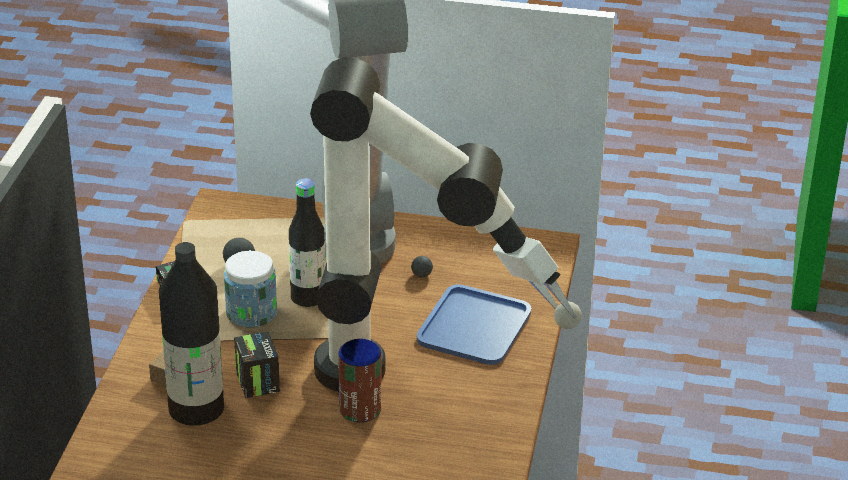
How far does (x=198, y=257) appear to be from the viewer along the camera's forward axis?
3.350 metres

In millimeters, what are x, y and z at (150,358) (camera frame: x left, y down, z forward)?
(447, 194, 3125)

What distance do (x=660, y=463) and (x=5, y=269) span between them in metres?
1.606

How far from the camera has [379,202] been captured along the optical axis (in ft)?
10.769

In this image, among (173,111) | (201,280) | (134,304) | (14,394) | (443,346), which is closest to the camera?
(201,280)

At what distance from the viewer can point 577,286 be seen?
3827 millimetres

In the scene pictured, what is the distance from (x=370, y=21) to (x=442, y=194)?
326mm

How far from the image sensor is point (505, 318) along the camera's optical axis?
10.565 ft

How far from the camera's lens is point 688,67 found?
562.1 cm

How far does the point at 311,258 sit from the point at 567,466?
3.750 feet

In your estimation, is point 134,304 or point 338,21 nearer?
point 338,21

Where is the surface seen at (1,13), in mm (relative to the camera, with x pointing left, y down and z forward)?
(1286, -690, 5826)

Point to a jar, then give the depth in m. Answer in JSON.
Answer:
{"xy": [250, 289], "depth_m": 3.138}

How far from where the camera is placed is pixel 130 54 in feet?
18.491

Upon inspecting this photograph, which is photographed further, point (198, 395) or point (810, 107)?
point (810, 107)

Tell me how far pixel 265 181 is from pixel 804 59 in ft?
7.802

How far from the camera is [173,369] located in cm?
293.7

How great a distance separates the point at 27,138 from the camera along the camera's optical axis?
469.4cm
